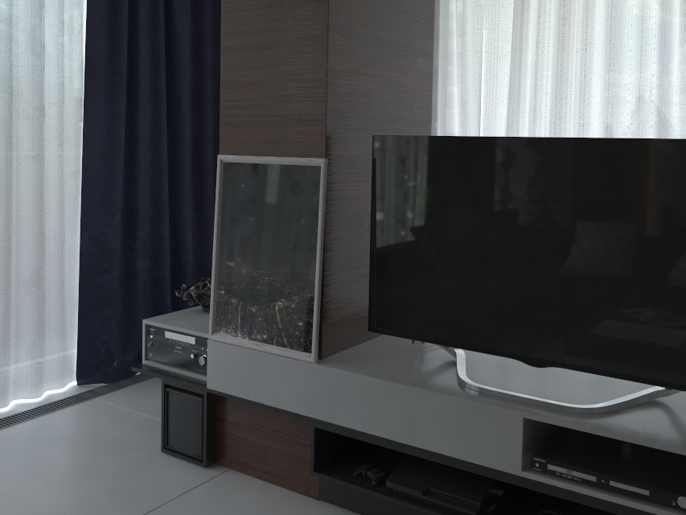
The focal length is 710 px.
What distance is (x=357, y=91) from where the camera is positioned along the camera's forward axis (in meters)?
2.54

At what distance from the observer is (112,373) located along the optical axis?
152 inches

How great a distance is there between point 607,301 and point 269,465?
1.38 m

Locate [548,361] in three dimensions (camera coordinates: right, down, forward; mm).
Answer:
(634, 318, 2222)

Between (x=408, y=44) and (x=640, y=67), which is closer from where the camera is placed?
(x=408, y=44)

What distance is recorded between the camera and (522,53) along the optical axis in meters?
3.47

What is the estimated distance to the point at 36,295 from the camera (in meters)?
3.43

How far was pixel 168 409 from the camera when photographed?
2.93 m

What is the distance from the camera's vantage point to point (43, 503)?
2563mm

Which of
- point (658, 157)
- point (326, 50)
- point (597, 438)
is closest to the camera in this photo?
point (658, 157)

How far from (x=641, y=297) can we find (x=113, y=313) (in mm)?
2711

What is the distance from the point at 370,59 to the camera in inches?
102

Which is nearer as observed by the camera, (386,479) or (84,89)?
(386,479)

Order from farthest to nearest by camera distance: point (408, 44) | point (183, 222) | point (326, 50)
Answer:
point (183, 222), point (408, 44), point (326, 50)

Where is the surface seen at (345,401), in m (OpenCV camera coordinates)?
(0.01, 0.48, 2.42)

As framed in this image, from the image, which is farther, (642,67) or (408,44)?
(642,67)

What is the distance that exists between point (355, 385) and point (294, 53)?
1153 millimetres

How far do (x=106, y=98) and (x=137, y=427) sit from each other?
1.64 meters

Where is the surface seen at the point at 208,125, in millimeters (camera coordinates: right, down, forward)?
(-800, -782, 4185)

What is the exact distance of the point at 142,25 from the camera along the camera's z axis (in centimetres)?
371

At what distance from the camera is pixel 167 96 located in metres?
3.99

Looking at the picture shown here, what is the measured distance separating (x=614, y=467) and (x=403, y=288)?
854 millimetres

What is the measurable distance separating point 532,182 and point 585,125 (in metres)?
1.39
